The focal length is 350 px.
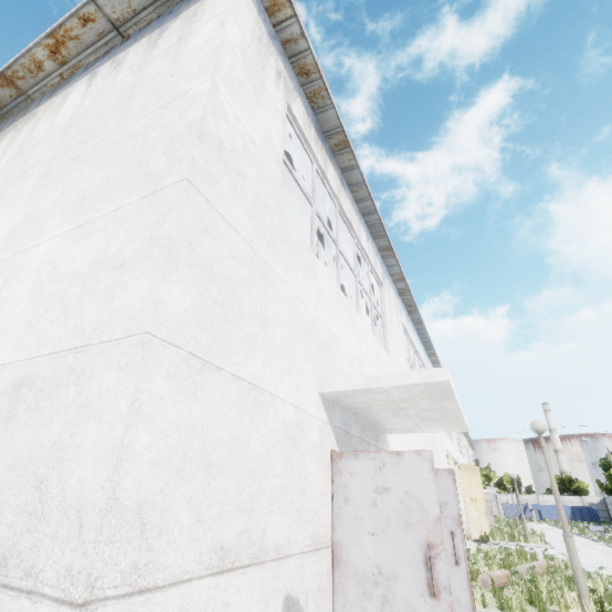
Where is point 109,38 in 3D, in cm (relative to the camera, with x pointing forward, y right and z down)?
(574, -318, -433)

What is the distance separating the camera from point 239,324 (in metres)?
3.05

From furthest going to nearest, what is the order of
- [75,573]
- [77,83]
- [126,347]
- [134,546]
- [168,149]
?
[77,83], [168,149], [126,347], [134,546], [75,573]

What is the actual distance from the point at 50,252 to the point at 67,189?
0.96 meters

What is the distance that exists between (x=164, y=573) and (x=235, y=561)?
2.25ft

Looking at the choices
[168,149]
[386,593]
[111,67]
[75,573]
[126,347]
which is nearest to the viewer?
[75,573]

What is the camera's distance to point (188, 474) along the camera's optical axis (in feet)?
7.22

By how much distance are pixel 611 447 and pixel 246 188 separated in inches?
4295

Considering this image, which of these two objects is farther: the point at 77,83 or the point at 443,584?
the point at 77,83

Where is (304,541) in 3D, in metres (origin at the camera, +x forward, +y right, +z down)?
(3.34, -0.02, 2.27)

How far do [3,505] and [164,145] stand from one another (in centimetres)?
296

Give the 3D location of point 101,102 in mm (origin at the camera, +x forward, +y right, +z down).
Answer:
(4746, -2767, -2740)

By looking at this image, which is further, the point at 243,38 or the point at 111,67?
the point at 111,67

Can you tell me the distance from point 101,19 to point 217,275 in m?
5.53

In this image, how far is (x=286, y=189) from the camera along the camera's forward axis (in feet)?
27.3

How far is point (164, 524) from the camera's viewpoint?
6.44ft

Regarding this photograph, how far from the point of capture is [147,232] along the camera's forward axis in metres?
2.67

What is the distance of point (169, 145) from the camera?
3.18 meters

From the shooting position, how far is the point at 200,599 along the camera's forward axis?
209 centimetres

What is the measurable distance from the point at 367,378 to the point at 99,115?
471 cm

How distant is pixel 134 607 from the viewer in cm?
171

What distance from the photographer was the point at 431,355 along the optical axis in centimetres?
1682
